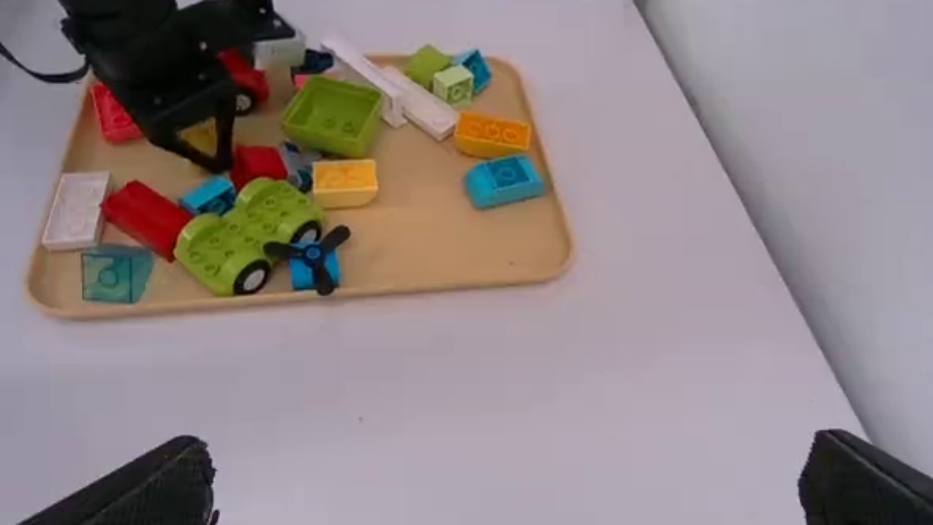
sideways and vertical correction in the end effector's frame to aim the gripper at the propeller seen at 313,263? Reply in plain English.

The in-plane displacement from the gripper axis to the propeller seen at 313,263 amounts to 13.5cm left and 12.6cm down.

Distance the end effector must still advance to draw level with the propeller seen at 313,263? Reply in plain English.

Along the tool axis, the propeller seen at 313,263 sits beyond the tool tip by 30.5cm.

